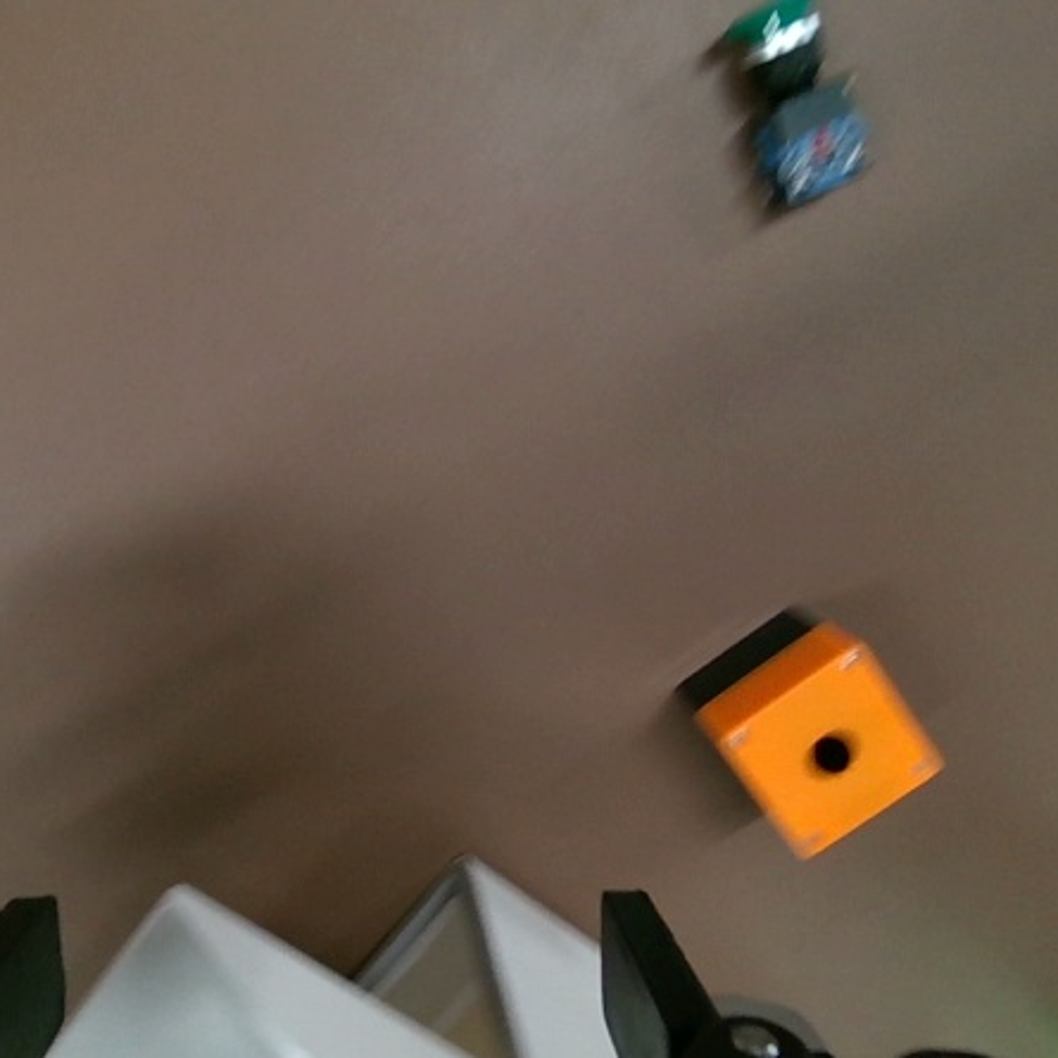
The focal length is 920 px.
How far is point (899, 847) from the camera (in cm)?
49.5
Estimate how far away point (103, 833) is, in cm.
47.7
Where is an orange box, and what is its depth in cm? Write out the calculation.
Position in the image: (816, 735)
Opposite edges: (766, 661), (874, 815)
Span in pixels = √((874 - 766)² + (815 - 661)²) = 188 px
Physical span ≈ 8.5 cm
Distance = focal length · physical span / span in pixels = 920 · 8.5 / 188 = 41.6 cm
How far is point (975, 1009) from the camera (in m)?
0.524
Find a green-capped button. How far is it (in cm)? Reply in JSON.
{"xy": [783, 39], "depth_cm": 37.0}
